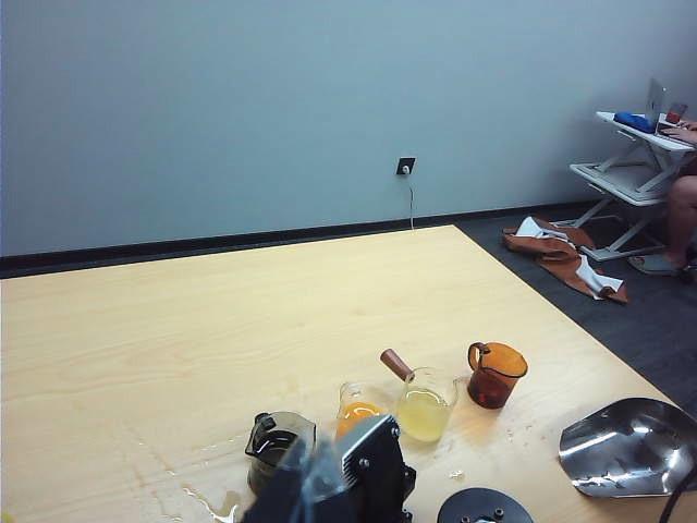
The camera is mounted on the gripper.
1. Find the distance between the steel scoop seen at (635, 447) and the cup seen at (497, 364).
17.5 cm
